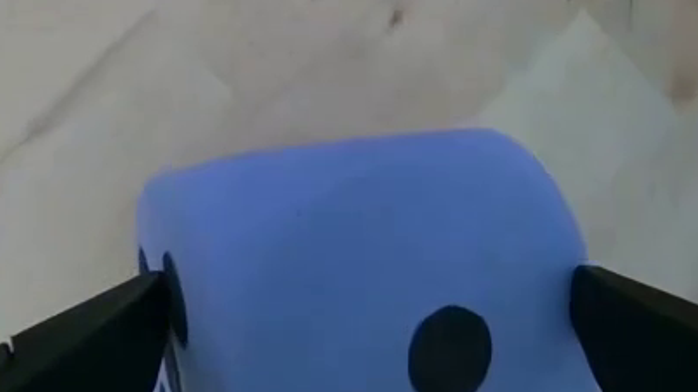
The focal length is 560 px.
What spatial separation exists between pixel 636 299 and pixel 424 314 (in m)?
0.033

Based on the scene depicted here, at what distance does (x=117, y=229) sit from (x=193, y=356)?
7.6 centimetres

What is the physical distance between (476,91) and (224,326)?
0.357 ft

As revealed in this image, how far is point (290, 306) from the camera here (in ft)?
0.295

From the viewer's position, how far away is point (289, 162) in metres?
0.100

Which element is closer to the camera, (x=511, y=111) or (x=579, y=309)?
(x=579, y=309)

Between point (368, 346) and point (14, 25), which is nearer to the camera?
point (368, 346)

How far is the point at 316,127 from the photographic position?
0.525 ft

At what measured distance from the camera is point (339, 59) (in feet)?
0.521

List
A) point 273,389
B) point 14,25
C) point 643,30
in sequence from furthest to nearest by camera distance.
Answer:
1. point 643,30
2. point 14,25
3. point 273,389

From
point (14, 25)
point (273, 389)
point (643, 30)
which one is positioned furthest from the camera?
point (643, 30)

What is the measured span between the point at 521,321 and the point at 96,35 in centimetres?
12.8

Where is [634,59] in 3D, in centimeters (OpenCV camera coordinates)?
(8.4, -4.0, 17.1)

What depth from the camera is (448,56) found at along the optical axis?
163 mm

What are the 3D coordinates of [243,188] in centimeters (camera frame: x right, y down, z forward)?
(-1.8, -0.1, 9.6)

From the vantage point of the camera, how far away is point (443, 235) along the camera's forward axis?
100 mm

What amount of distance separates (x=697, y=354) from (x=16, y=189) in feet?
0.520

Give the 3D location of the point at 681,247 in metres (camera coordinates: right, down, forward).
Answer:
(0.103, 0.016, 0.180)

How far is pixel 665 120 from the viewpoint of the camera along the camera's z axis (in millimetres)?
175

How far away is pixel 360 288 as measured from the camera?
0.309 ft

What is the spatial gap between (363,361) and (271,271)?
0.022 m

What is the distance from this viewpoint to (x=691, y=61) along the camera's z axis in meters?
0.173
